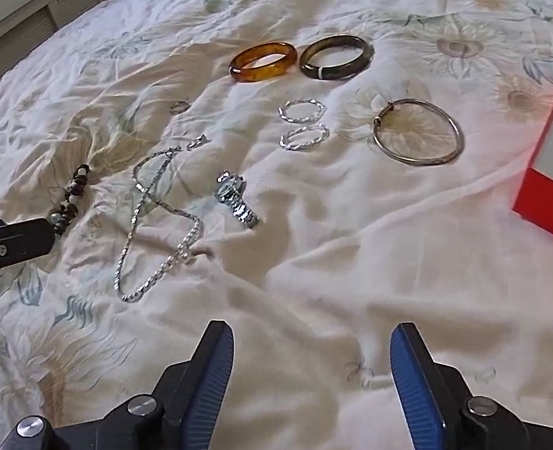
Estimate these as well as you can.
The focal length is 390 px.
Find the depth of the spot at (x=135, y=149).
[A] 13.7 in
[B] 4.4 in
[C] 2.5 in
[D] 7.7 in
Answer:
[A]
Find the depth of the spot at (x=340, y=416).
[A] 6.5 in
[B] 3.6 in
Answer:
[A]
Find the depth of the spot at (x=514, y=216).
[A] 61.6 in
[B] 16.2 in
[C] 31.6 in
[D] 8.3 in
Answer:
[D]
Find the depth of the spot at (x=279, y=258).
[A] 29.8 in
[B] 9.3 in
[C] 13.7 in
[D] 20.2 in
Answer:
[B]
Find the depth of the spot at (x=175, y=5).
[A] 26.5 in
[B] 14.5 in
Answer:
[A]
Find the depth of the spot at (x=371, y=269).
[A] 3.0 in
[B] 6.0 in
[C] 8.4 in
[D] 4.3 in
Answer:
[C]
